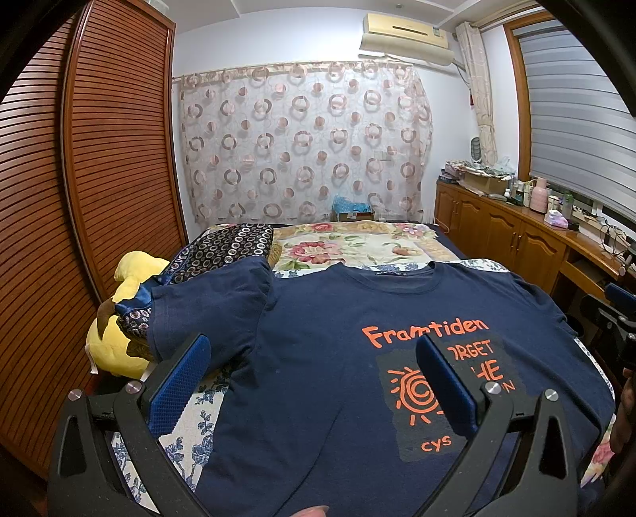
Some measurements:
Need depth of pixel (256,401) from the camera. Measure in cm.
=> 21.1 cm.
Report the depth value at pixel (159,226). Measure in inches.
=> 39.0 in.
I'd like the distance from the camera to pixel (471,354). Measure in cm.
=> 24.6 cm.
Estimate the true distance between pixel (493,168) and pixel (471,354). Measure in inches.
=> 79.2 in.
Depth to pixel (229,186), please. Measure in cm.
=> 201.3 cm.
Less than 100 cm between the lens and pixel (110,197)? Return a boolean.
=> True
